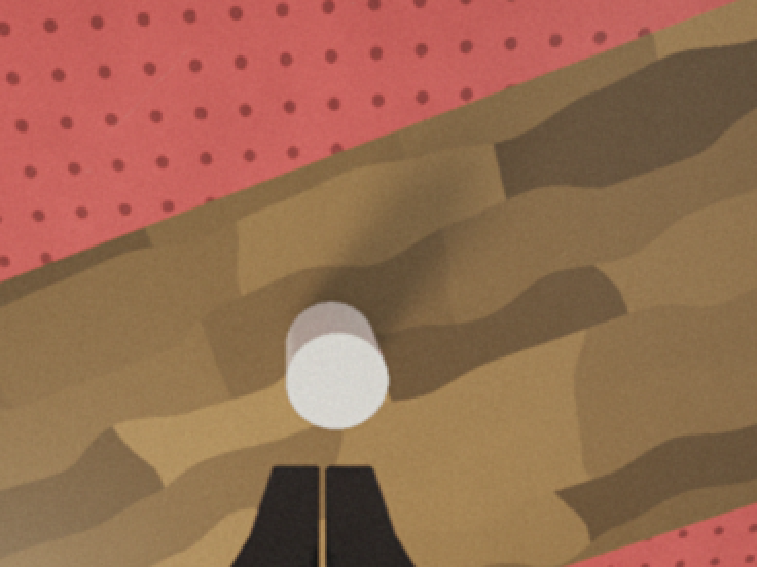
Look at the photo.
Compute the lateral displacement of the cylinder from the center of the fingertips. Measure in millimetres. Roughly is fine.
Right by 6 mm.

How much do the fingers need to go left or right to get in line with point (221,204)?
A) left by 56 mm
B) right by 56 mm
A

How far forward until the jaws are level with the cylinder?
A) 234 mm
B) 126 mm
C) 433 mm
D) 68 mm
A

